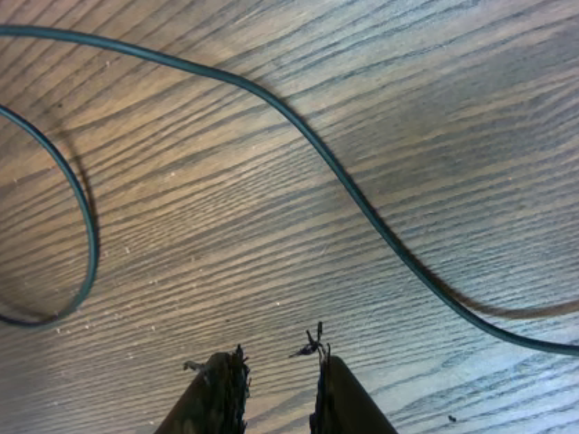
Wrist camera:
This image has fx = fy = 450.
more distant: the spot at (122, 115) or the spot at (560, 3): the spot at (122, 115)
est. distance the spot at (560, 3) to the spot at (64, 213): 23 cm
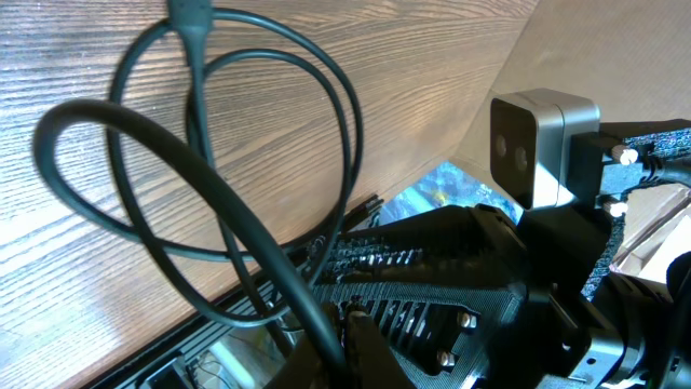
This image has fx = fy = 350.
more distant: the spot at (64, 39) or the spot at (177, 107): the spot at (177, 107)
est. distance the spot at (177, 107) to the spot at (664, 21): 80 cm
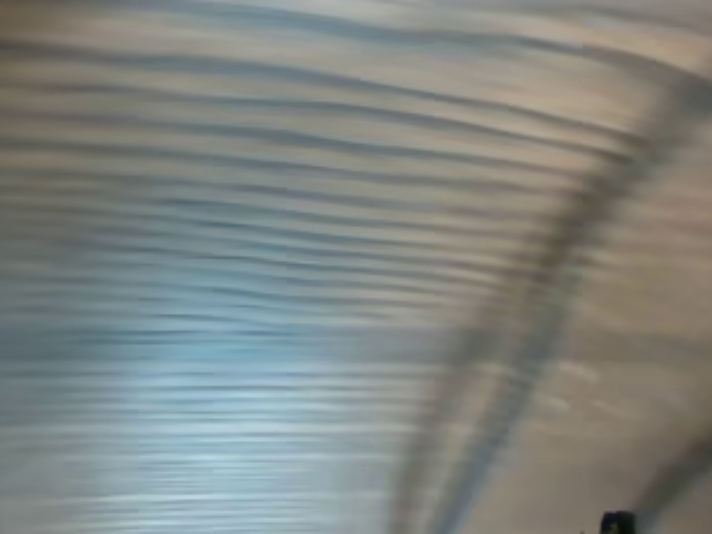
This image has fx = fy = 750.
more distant: the spot at (528, 525) or the spot at (151, 410): the spot at (528, 525)
est. distance the spot at (144, 264) to the spot at (627, 151): 11 cm
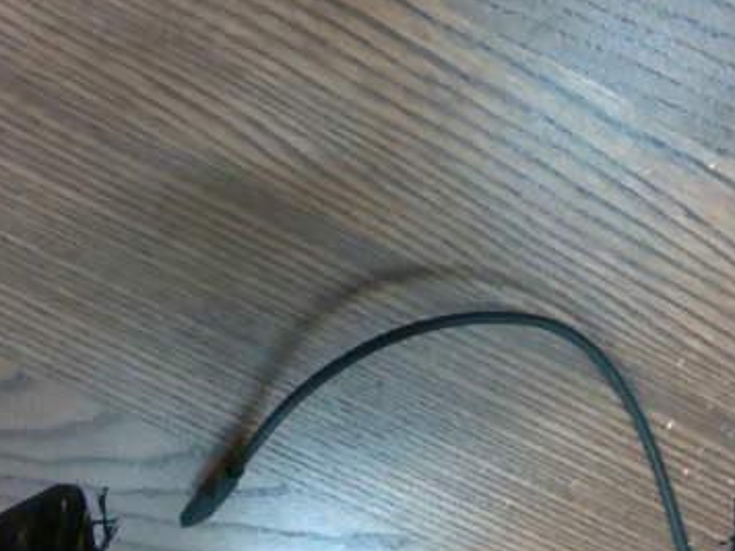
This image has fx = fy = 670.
est. distance the spot at (34, 364) to the spot at (420, 393): 13 cm
